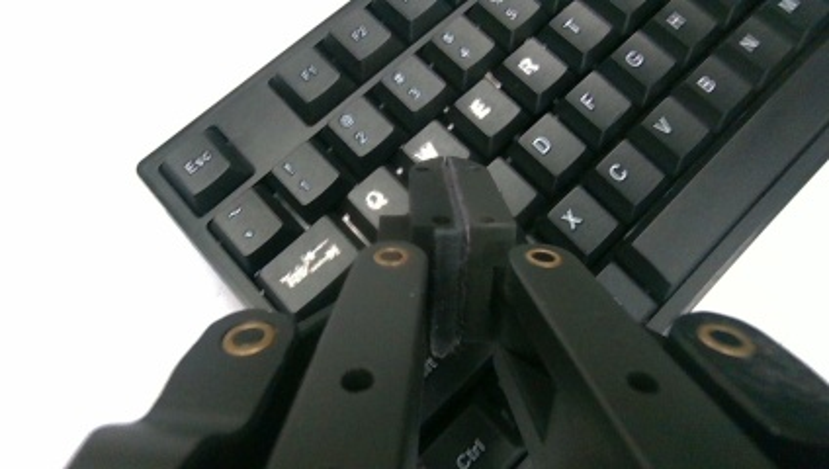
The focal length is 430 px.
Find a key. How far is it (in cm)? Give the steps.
Pixel: (300, 278)
Edges: (276, 301), (345, 238)
Apparent size = √((345 − 276)² + (301 − 238)²) = 93 px
Physical size ≈ 2.2 cm
Distance from the camera = focal length × physical size / apparent size = 430 × 2.2 / 93 = 10.2 cm
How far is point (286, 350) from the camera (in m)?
0.062
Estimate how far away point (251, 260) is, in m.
0.105
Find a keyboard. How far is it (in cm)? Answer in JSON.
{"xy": [638, 110], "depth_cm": 11.6}
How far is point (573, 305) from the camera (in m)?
0.066
